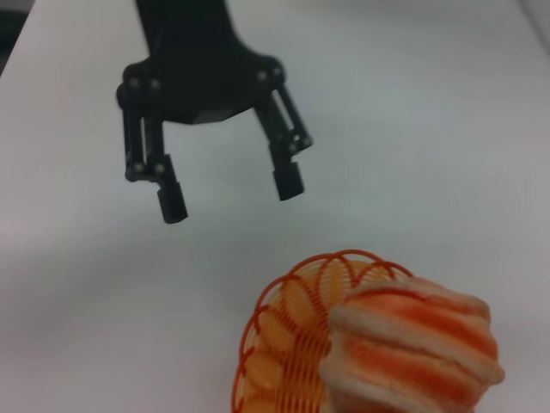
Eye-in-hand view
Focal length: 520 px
The actual distance between pixel [525, 132] and pixel [527, 221] is close to 4.6 inches.
The camera sees pixel [49, 186] at a depth of 16.4 inches.
The 3D distance between pixel [98, 65] and pixel [311, 200] comes to 10.1 inches.
